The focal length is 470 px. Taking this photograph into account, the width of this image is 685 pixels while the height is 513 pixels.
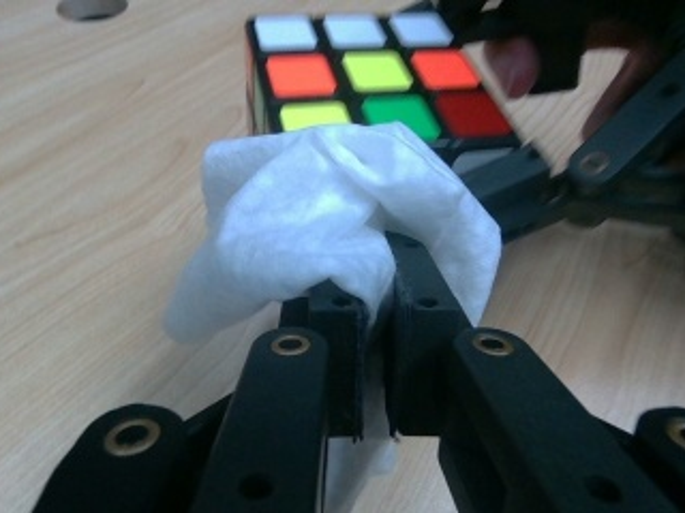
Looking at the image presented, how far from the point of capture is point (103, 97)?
0.877 feet

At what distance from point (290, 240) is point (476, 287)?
4.3cm

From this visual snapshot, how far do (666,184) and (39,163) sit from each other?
0.267 meters

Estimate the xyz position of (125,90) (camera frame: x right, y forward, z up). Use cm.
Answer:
(-13.1, 27.3, 10.0)

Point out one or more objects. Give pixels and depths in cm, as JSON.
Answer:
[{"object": "white wipe", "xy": [339, 219], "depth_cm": 9.5}]

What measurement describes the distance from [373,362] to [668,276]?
0.646ft

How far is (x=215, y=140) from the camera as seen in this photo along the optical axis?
253 mm

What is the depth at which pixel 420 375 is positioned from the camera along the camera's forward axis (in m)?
0.079

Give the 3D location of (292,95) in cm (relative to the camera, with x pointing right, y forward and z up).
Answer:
(-1.6, 14.4, 5.0)

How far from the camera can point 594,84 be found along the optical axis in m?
0.326

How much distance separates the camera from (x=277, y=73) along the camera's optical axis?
145 mm

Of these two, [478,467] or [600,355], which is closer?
[478,467]

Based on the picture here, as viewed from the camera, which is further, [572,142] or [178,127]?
[572,142]

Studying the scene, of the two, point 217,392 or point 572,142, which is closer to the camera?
point 217,392

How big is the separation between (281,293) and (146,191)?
0.531 ft

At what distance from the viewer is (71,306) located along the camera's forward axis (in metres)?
0.182

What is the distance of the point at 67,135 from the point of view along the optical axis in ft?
0.802

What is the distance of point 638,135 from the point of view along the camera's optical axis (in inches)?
5.34
